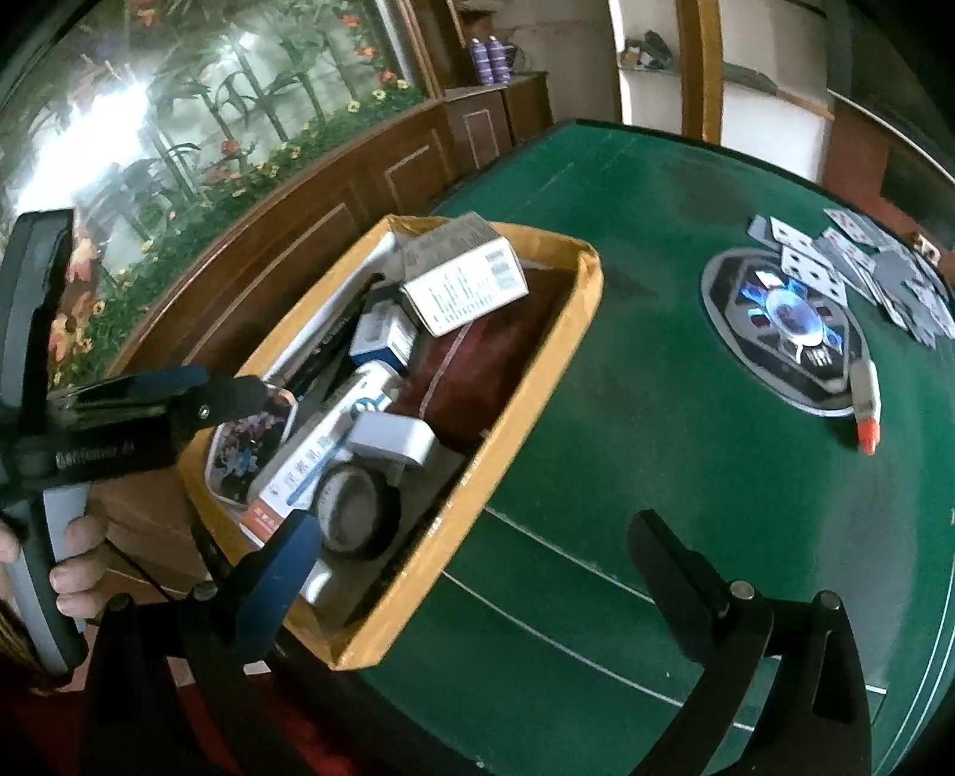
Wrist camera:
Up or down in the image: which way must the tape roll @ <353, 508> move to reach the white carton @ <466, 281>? up
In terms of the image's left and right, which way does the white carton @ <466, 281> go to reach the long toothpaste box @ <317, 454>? left
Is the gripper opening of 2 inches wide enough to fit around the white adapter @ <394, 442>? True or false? true
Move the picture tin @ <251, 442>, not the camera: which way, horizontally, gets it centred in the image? right
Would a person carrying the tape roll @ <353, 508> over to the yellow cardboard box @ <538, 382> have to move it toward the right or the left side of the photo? right
